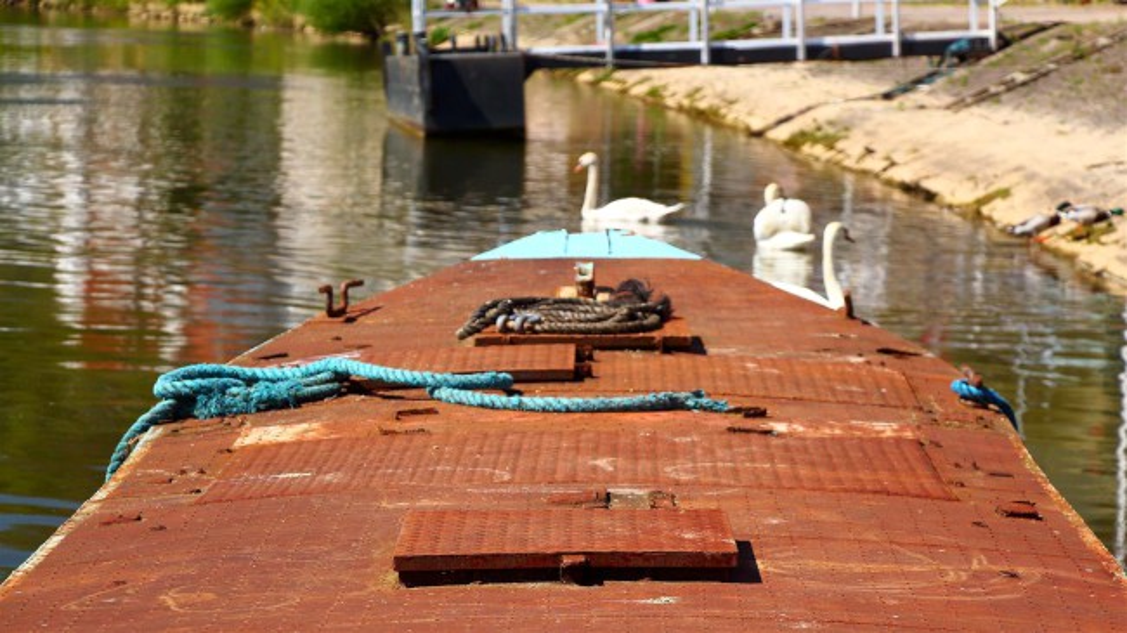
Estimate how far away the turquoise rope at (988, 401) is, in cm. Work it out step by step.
Edges: (951, 382), (1017, 419)
Real span ≈ 36.3 cm
Span in the image = √((1017 - 951)² + (419 - 382)²) = 76 px
Focal length ≈ 1880 px
Distance from the camera = focal length × real span / span in the image = 1880 × 36.3 / 76 = 897.9 cm
